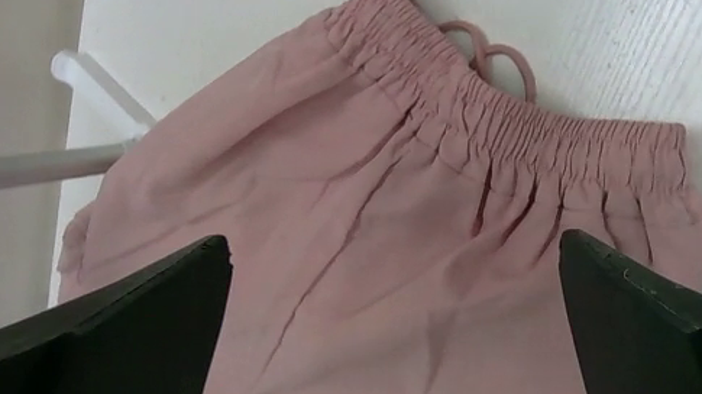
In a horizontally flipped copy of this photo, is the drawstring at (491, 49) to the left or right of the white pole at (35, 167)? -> left
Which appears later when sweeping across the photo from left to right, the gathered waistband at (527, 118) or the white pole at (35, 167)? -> the gathered waistband
